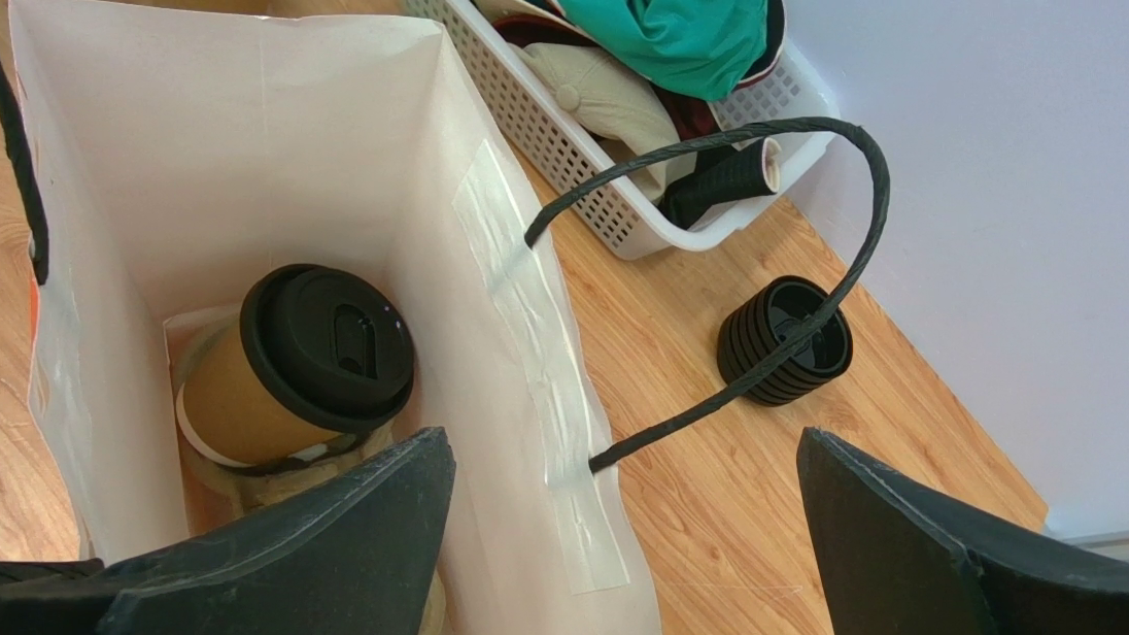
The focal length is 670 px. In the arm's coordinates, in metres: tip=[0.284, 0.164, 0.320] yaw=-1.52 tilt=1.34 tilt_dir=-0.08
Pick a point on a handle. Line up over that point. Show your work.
Handle: pixel (40, 225)
Where the gripper would land: (399, 588)
Error right in the picture ~ -0.124 m
Error up in the picture ~ 0.039 m
Picture right, in the arm's axes = (cos(yaw), sin(yaw)) = (cos(-1.52), sin(-1.52)) = (0.051, -0.999)
Picture up, in the arm's axes = (-sin(yaw), cos(yaw)) = (0.999, 0.051)
Move = error right * picture right + error up * picture up = -0.124 * (0.051, -0.999) + 0.039 * (0.999, 0.051) = (0.033, 0.126) m
New position = tip + move = (0.284, 0.164) + (0.033, 0.126) = (0.317, 0.290) m
Distance to move = sqrt(0.033**2 + 0.126**2) = 0.130 m
Lined up to begin with (within 0.02 m)? 0.130 >= 0.02, so no
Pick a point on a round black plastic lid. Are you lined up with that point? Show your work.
Round black plastic lid: pixel (323, 331)
Where the gripper would land: (399, 588)
Error right in the picture ~ -0.068 m
Error up in the picture ~ 0.099 m
Picture right, in the arm's axes = (cos(yaw), sin(yaw)) = (cos(-1.52), sin(-1.52)) = (0.051, -0.999)
Picture up, in the arm's axes = (-sin(yaw), cos(yaw)) = (0.999, 0.051)
Move = error right * picture right + error up * picture up = -0.068 * (0.051, -0.999) + 0.099 * (0.999, 0.051) = (0.095, 0.073) m
New position = tip + move = (0.284, 0.164) + (0.095, 0.073) = (0.379, 0.237) m
Distance to move = sqrt(0.095**2 + 0.073**2) = 0.120 m
Lined up (within 0.02 m)? 0.120 >= 0.02, so no
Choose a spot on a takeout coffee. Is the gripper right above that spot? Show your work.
Takeout coffee: pixel (301, 379)
Where the gripper would land: (399, 588)
Error right in the picture ~ -0.072 m
Error up in the picture ~ 0.073 m
Picture right, in the arm's axes = (cos(yaw), sin(yaw)) = (cos(-1.52), sin(-1.52)) = (0.051, -0.999)
Picture up, in the arm's axes = (-sin(yaw), cos(yaw)) = (0.999, 0.051)
Move = error right * picture right + error up * picture up = -0.072 * (0.051, -0.999) + 0.073 * (0.999, 0.051) = (0.069, 0.076) m
New position = tip + move = (0.284, 0.164) + (0.069, 0.076) = (0.353, 0.240) m
Distance to move = sqrt(0.069**2 + 0.076**2) = 0.103 m
Lined up (within 0.02 m)? 0.103 >= 0.02, so no
